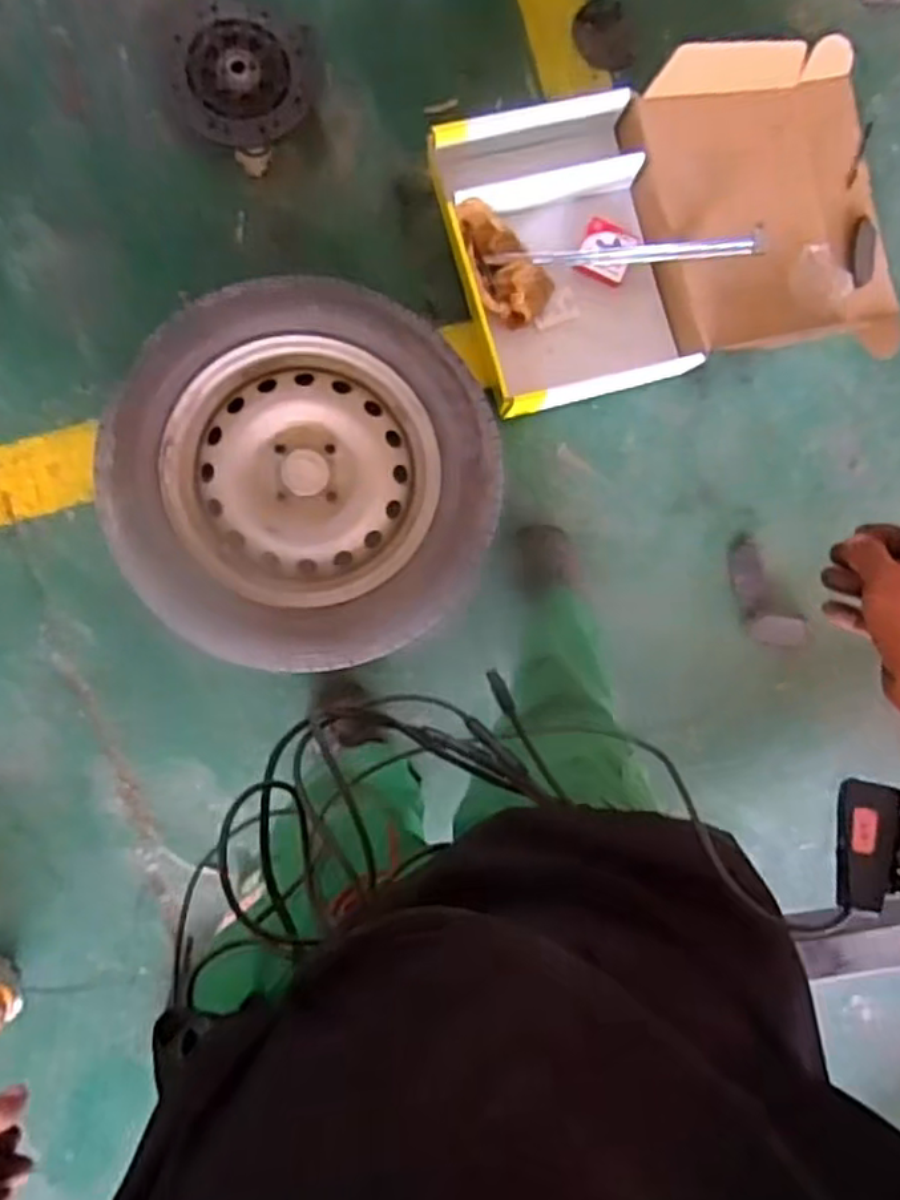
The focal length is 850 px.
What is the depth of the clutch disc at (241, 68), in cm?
132.6
